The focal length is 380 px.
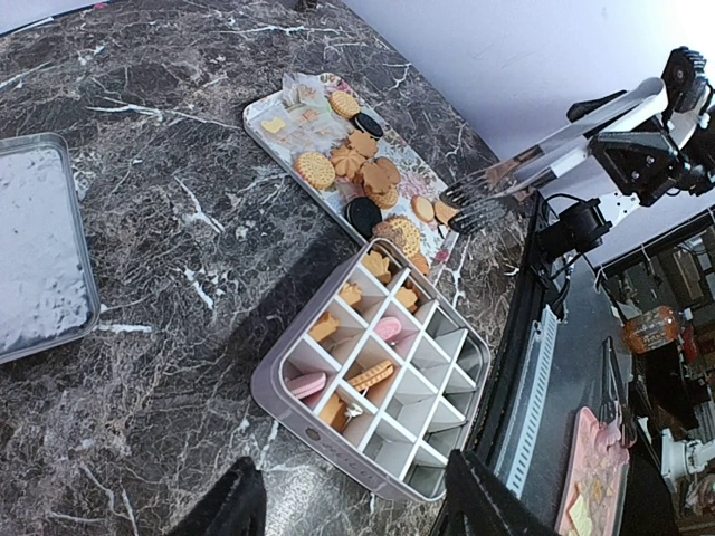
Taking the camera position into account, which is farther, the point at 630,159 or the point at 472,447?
the point at 472,447

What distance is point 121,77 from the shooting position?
0.327 metres

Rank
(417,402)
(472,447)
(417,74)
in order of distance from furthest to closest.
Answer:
(417,74) > (472,447) > (417,402)

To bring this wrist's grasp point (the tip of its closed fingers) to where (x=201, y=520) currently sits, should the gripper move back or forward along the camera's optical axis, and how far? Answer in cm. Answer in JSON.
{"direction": "back", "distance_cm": 3.3}

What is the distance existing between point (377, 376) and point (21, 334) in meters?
0.274

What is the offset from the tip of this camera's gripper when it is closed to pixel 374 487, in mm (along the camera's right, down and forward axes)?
(20, 126, 190)

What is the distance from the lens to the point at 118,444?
21.3 cm

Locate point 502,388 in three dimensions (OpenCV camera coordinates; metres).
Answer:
(0.201, 0.154, 0.457)

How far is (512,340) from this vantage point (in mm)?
511

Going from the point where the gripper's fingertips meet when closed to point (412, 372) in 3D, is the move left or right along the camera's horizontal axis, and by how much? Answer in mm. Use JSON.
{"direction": "right", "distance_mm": 54}

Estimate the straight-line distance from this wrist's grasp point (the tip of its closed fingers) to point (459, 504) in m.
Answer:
0.030

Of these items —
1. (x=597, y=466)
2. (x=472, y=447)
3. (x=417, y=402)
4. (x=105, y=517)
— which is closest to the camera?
(x=105, y=517)

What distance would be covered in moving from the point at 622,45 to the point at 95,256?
914 millimetres

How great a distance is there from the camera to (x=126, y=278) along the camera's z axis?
10.40 inches

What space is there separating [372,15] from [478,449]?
889 mm

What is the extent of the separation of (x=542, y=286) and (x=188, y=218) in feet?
1.935

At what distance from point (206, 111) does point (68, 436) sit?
0.339 meters

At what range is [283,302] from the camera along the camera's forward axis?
338 millimetres

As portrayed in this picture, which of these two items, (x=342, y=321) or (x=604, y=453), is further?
(x=604, y=453)

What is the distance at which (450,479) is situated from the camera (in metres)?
0.080

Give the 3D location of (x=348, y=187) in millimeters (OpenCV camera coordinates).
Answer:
(0, -96, 439)

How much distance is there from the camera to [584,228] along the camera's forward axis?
0.579 m

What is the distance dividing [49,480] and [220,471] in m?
0.127

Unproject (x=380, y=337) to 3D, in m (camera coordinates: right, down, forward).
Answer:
(0.027, 0.057, 0.317)

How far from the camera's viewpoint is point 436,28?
2.351ft

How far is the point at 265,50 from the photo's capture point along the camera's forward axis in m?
0.477
